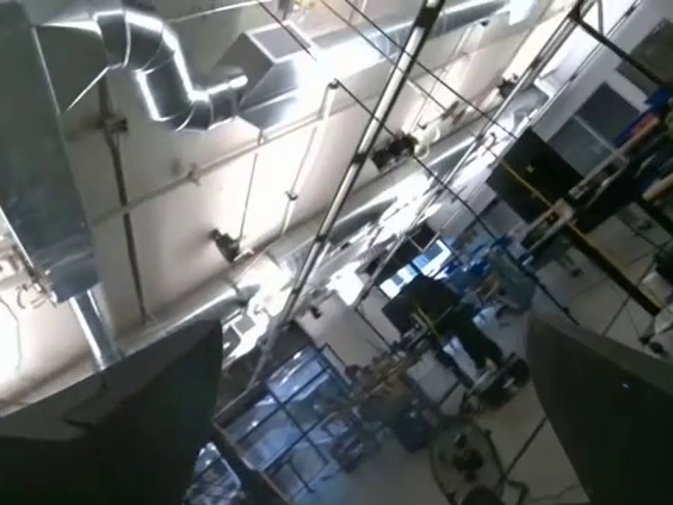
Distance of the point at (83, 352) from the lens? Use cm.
It's 375.8 centimetres away.
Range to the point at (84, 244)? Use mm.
I'd say 2413 millimetres.
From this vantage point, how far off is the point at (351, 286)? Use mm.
The camera is 5195 millimetres from the point at (351, 286).
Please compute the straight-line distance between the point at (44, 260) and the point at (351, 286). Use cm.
About 336.9 centimetres, straight-line.
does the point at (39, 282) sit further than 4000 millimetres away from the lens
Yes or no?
no
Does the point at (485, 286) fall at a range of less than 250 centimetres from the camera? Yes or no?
no
